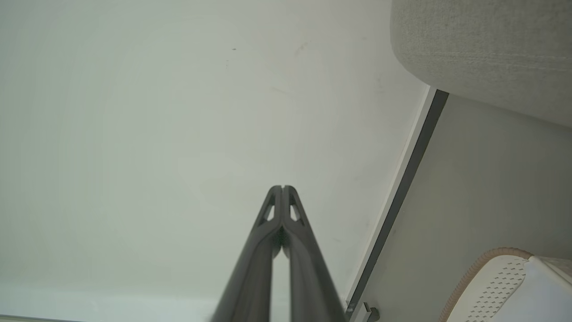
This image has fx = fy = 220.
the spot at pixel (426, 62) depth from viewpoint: 10.6 inches
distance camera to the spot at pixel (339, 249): 34.8 inches
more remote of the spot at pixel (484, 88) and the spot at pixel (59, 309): The spot at pixel (59, 309)
